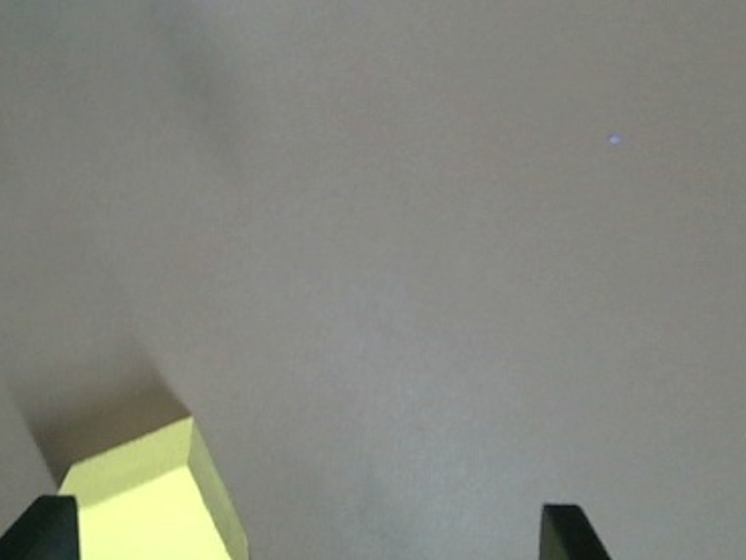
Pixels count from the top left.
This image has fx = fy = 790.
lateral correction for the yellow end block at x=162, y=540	left
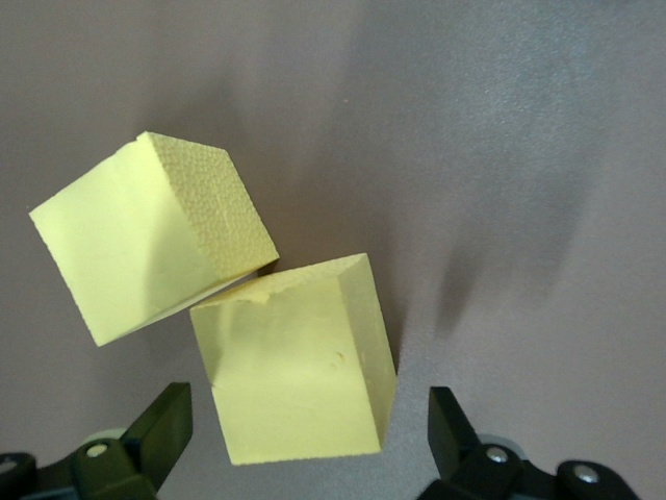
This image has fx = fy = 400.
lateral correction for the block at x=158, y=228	left
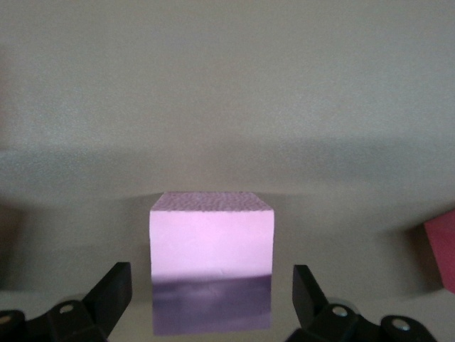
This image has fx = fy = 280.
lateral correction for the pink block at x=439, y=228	right
